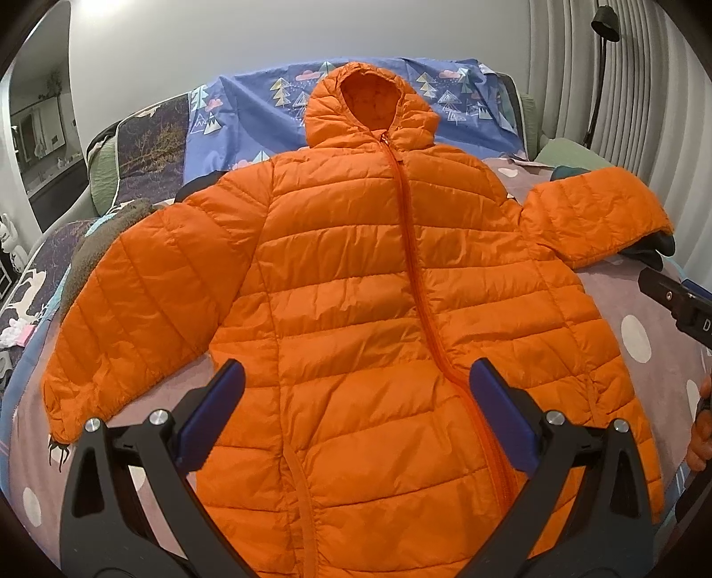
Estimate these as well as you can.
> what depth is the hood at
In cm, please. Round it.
42 cm
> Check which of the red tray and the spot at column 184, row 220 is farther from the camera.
can't see any red tray
